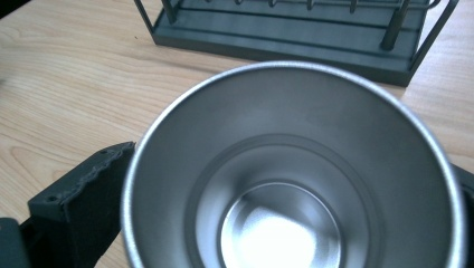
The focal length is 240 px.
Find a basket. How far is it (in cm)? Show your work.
Location: (291, 28)
Edge pixels: (155, 43), (432, 43)
Span in pixels = 432 − 155 = 277 px
Real span ≈ 22.9 cm
Distance = focal length × real span ÷ span in pixels = 240 × 22.9 ÷ 277 = 19.8 cm
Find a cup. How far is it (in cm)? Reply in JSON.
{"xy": [291, 168], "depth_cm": 9.1}
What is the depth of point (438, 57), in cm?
18.0
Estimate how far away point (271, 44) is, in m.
0.197
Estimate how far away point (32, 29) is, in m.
0.327
